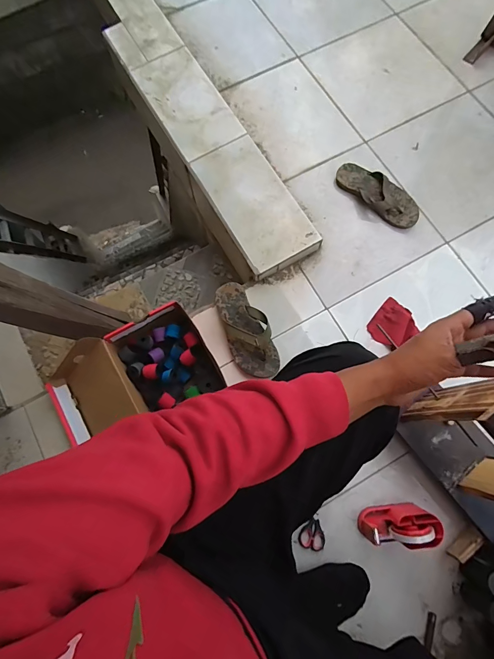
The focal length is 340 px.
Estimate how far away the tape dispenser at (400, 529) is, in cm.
73.6
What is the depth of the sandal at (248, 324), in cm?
87.9
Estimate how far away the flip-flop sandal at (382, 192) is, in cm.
99.1
